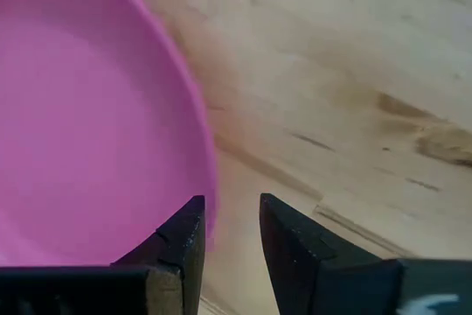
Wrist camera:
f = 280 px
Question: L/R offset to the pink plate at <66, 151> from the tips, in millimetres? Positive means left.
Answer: +90

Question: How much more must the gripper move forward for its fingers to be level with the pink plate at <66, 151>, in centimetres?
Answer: 6

